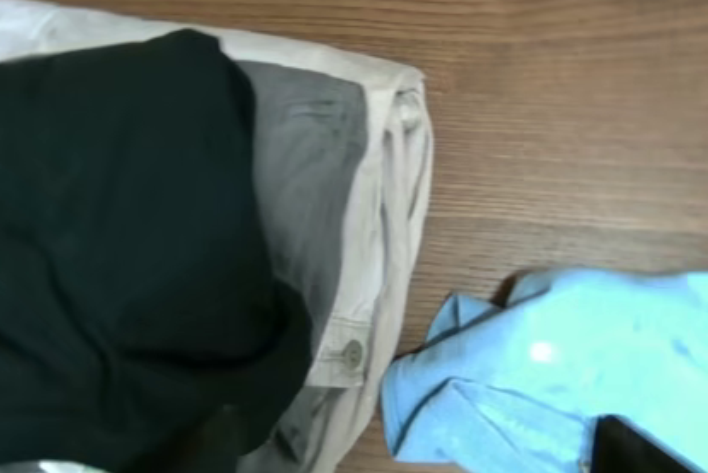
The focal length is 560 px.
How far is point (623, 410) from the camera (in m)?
0.341
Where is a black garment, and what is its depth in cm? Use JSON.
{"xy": [91, 316], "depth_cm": 25.8}
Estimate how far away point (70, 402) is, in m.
0.259
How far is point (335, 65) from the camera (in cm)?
31.0
